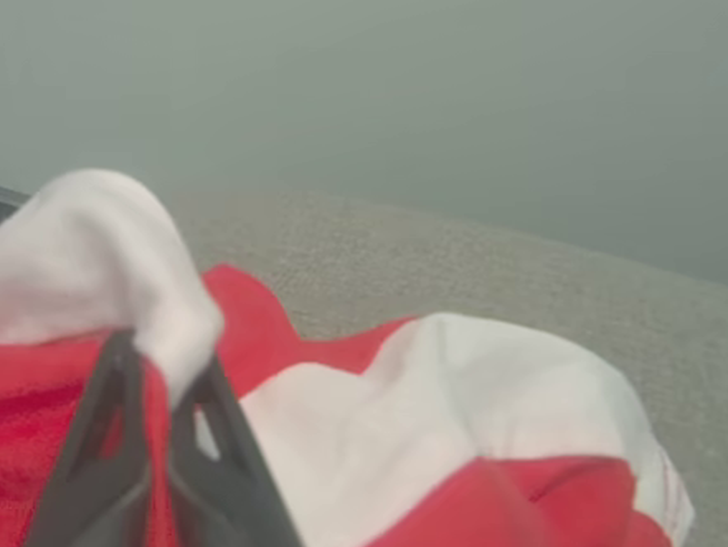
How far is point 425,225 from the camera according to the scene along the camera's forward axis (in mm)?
352

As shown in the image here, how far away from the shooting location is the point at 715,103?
21.95 inches

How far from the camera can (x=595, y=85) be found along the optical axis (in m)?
0.569

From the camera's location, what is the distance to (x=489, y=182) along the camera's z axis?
0.628 metres

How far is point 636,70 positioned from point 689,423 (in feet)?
1.121

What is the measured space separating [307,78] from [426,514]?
0.531 m

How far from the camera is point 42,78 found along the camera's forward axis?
0.678m

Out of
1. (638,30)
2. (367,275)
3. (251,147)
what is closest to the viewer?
(367,275)

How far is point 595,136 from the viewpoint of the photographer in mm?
589

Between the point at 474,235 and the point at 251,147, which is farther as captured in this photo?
the point at 251,147

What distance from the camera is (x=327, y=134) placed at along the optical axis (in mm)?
640

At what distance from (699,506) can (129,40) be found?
1.771 ft

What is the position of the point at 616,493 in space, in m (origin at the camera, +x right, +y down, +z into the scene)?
(0.050, 0.044, 0.178)

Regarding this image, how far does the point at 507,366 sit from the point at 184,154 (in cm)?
55.9

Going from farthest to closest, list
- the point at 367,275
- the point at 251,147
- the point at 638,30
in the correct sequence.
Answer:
1. the point at 251,147
2. the point at 638,30
3. the point at 367,275

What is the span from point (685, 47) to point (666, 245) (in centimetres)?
14.2

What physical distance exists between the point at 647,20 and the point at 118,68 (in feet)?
1.261

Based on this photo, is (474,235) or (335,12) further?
(335,12)

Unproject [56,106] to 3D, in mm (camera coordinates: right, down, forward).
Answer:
(-270, -151, 690)

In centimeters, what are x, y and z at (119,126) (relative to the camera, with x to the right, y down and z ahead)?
(-21.0, -13.0, 68.6)

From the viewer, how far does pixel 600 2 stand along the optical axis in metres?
0.538

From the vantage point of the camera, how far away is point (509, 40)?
0.564m
